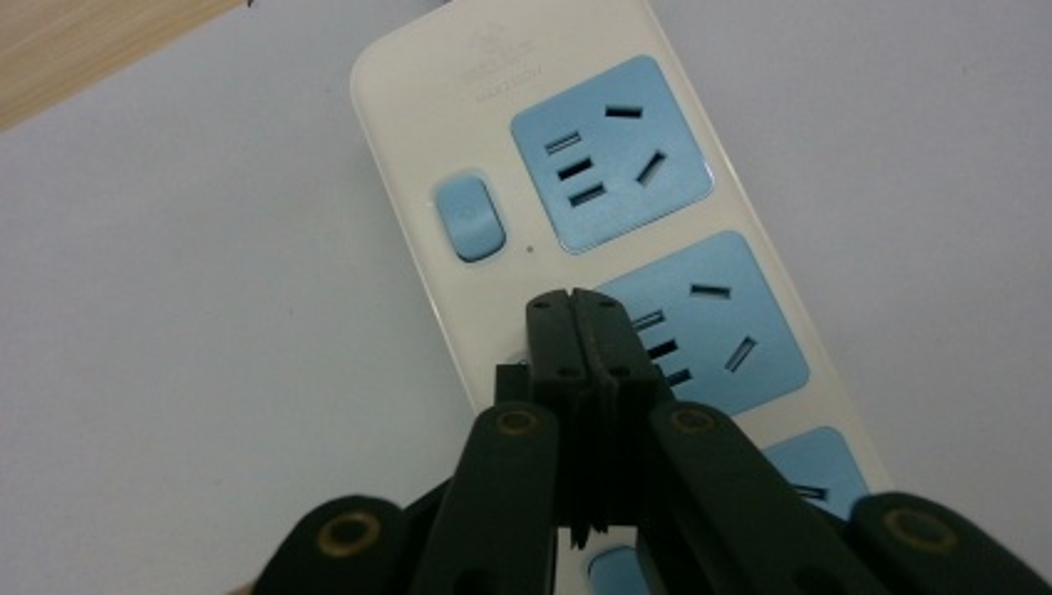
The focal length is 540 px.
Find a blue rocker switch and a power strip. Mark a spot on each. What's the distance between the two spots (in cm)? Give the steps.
Blue rocker switch: at (472, 226), depth ≈ 11.6 cm
Power strip: at (559, 179), depth ≈ 11.4 cm
Difference in the image plane ≈ 2.1 cm
Depth difference = 11.6 − 11.4 = 0.2 cm
Straight-line distance = √(difference in the image plane² + depth difference²) = √(2.1² + 0.2²) = 2.1 cm
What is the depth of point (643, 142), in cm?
11.2
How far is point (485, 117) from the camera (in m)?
0.119
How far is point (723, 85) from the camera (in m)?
0.141
